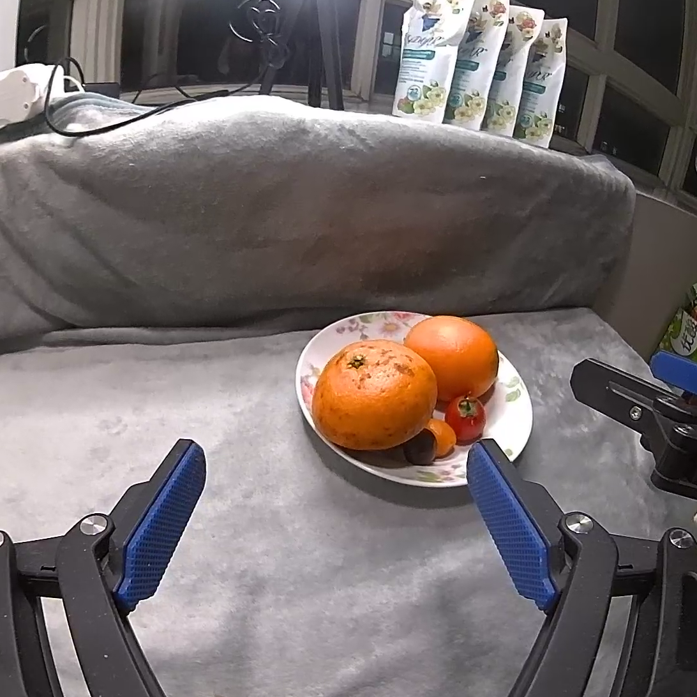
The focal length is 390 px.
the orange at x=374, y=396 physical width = 7.0 centimetres
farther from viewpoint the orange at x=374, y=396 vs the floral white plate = the floral white plate
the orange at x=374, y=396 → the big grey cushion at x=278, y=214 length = 16.7 centimetres
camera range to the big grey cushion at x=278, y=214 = 29.1 centimetres
